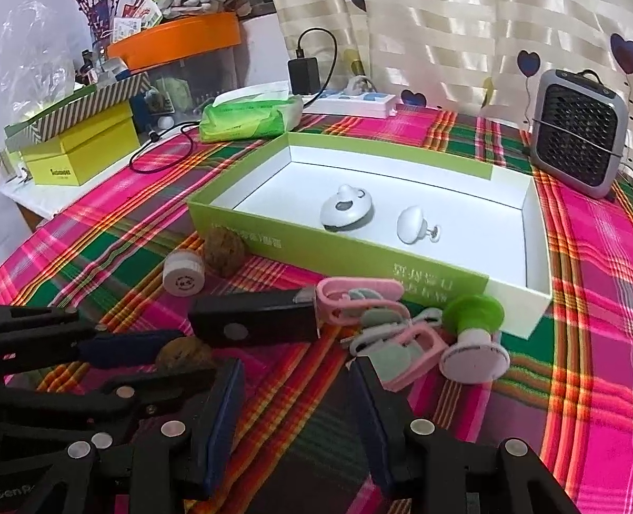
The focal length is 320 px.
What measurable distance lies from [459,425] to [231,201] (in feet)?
0.765

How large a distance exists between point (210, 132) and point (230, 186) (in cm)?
20.4

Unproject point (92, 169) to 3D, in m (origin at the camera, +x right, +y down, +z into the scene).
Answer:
(-0.359, -0.152, 0.422)

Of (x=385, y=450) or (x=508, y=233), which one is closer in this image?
(x=385, y=450)

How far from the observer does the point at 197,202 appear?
0.752 ft

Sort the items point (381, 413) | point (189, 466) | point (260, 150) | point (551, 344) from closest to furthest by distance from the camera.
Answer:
point (189, 466)
point (381, 413)
point (551, 344)
point (260, 150)

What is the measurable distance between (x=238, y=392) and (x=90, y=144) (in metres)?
0.507

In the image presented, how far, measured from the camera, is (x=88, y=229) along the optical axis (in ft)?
0.951

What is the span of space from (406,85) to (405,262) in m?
0.469

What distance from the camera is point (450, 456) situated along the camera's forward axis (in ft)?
0.205

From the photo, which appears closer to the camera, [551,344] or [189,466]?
[189,466]

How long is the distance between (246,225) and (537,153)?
343 mm

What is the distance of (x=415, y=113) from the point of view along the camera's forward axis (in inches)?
18.98

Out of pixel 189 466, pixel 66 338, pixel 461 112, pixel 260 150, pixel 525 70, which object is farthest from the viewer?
pixel 461 112

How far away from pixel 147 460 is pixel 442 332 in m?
0.151

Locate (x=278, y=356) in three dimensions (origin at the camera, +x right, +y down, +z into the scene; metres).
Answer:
(-0.019, 0.051, 0.162)

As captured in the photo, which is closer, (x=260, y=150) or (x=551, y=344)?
(x=551, y=344)

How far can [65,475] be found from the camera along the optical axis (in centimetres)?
4.5

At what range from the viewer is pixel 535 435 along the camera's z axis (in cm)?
11.1

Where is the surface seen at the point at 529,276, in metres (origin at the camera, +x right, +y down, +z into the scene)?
(0.142, 0.010, 0.181)

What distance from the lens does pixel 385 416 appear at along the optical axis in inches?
3.23

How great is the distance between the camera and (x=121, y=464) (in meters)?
0.059

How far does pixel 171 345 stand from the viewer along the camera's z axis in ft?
0.469
